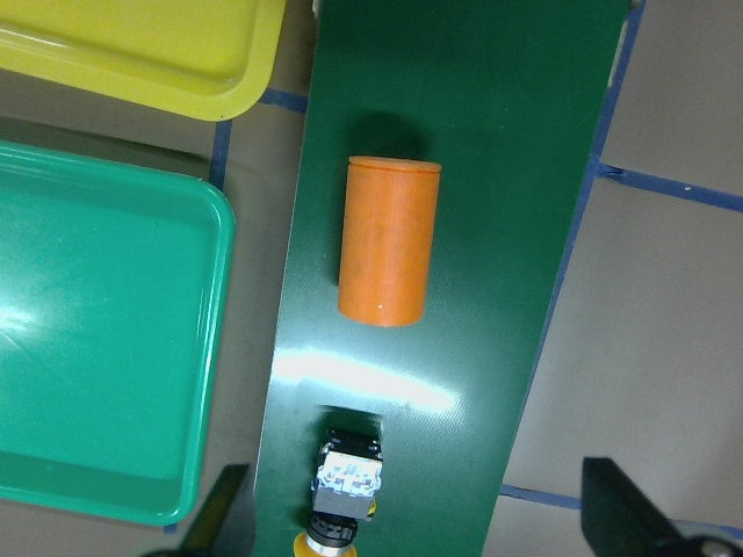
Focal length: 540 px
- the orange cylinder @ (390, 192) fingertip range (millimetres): 132
